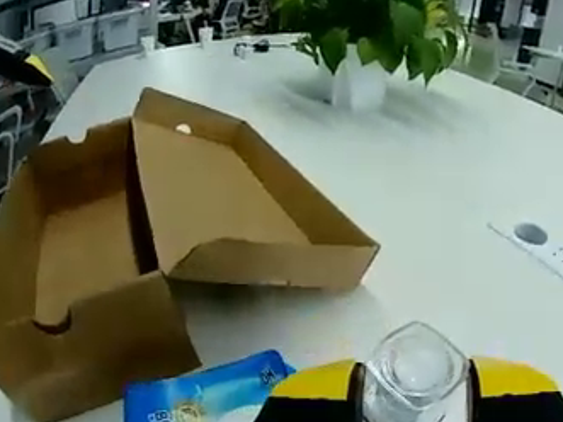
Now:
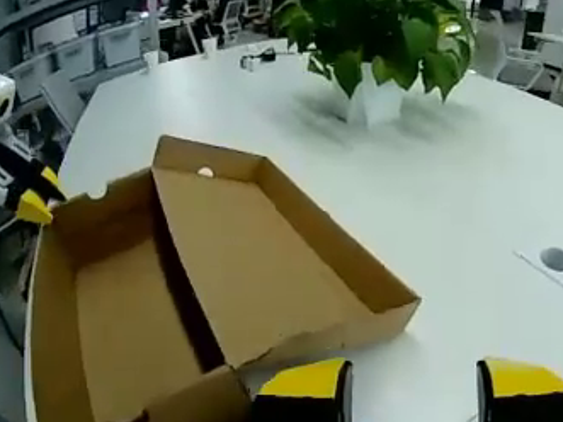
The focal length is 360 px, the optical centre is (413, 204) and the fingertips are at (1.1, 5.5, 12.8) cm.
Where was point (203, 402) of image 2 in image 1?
[132, 310]
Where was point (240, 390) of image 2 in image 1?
[173, 304]
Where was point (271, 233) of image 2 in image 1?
[240, 190]
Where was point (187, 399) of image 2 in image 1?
[117, 303]
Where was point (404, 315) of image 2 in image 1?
[360, 262]
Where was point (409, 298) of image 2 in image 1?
[364, 242]
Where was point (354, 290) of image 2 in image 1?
[309, 235]
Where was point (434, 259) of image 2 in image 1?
[405, 225]
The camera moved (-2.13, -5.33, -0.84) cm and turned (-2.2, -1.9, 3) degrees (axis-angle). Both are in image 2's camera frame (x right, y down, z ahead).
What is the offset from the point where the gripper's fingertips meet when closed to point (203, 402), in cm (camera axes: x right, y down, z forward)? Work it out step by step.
Match in image 1: (132, 310)
Lens distortion: too large to triangulate
Estimated depth ≈ 15.8 cm
Right of the camera ≈ -12.1 cm
Down from the camera ≈ 11.5 cm
Offset = (right, down, depth) − fingertips = (-12.1, 11.5, 15.8) − (1.1, 5.5, 12.8) = (-13.2, 6.0, 3.0) cm
Between the fingers? no
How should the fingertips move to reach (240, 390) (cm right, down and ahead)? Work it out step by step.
Match in image 1: (173, 304)
Lens distortion: too large to triangulate
Estimated depth ≈ 17.7 cm
Right of the camera ≈ -10.4 cm
Down from the camera ≈ 11.2 cm
Offset = (right, down, depth) − fingertips = (-10.4, 11.2, 17.7) − (1.1, 5.5, 12.8) = (-11.5, 5.7, 4.9) cm
Between the fingers? no
